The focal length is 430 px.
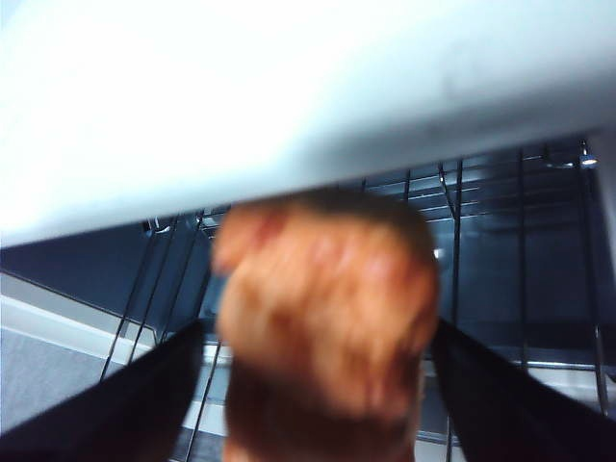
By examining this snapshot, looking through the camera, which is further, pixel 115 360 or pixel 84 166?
pixel 115 360

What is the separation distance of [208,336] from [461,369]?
8.13 inches

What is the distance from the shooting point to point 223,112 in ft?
0.199

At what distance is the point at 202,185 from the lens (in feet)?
0.211

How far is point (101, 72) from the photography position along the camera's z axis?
0.317 ft

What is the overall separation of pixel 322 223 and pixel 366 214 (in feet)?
0.034

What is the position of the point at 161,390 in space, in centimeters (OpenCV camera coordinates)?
(-3.3, 3.5, 9.4)

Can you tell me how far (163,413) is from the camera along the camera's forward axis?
0.095 m

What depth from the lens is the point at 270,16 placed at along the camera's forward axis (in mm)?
59

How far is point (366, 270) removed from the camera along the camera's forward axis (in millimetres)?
94

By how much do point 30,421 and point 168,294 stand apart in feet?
0.736

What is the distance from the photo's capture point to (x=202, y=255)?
0.317 meters

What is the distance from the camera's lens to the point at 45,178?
88 mm

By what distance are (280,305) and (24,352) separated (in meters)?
0.503

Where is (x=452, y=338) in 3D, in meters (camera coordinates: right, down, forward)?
(0.033, 0.026, 0.106)

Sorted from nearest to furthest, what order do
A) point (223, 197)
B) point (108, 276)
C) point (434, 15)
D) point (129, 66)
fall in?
1. point (434, 15)
2. point (223, 197)
3. point (129, 66)
4. point (108, 276)

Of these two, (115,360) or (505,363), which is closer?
(505,363)

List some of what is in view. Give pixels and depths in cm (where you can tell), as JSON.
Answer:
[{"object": "bread", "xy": [322, 319], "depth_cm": 9.5}, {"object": "rack", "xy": [462, 242]}]
